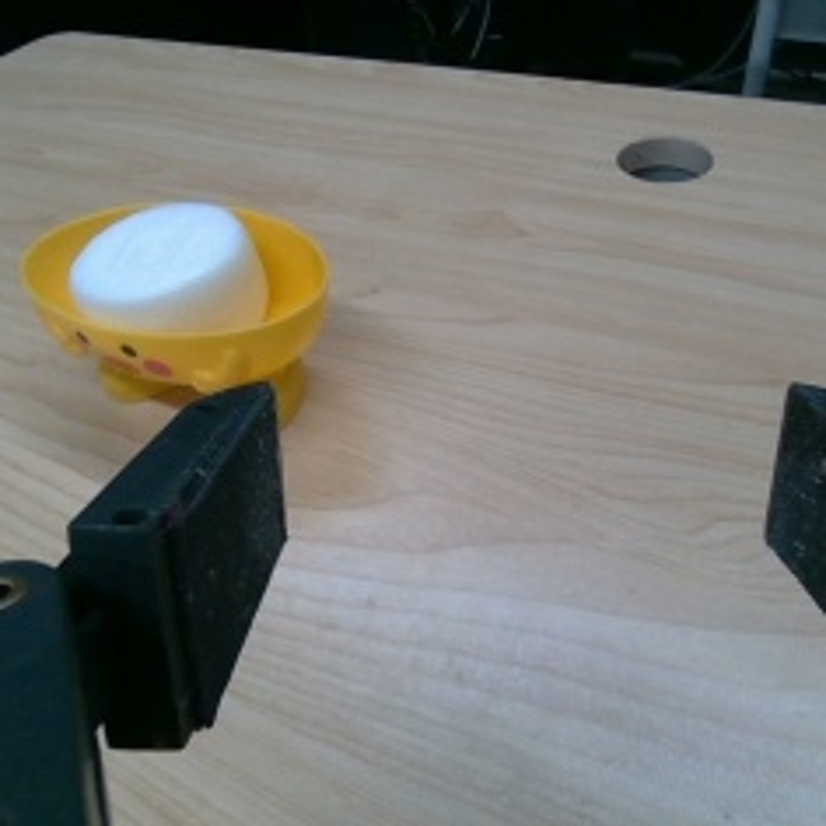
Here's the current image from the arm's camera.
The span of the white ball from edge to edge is 6cm.
